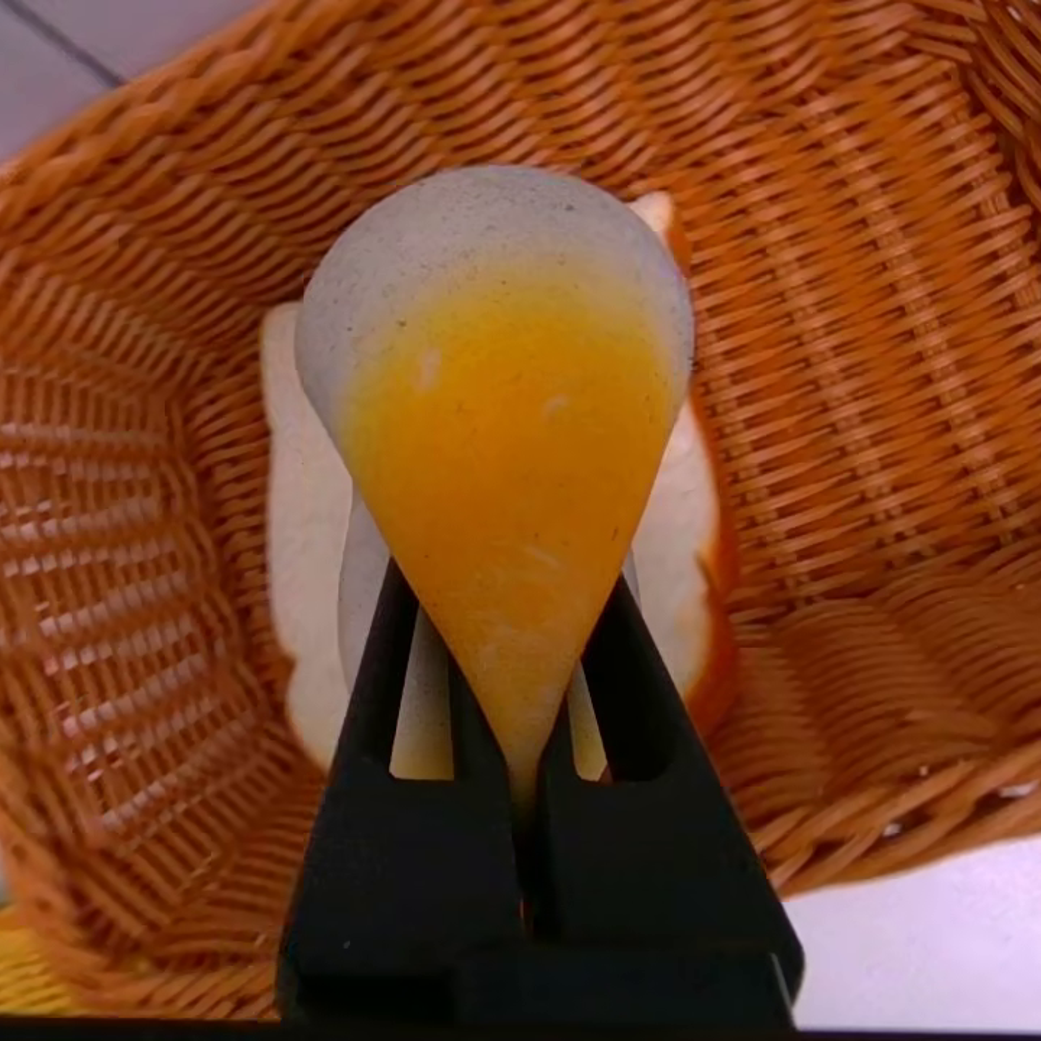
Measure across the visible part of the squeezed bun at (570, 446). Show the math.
True size ≈ 3.2 cm
Edge pixels: (386, 541), (686, 388)
Size in pixels = √((686 − 386)² + (541 − 388)²) = 337 px
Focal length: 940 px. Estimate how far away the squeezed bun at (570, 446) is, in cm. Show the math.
Distance = focal length × true size / size in pixels = 940 × 3.2 / 337 = 8.9 cm
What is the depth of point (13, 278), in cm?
23.3
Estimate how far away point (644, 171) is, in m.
0.243
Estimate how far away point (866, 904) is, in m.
0.234
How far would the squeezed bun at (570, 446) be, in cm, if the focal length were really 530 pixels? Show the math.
Distance = focal length × true size / size in pixels = 530 × 3.2 / 337 = 5.0 cm
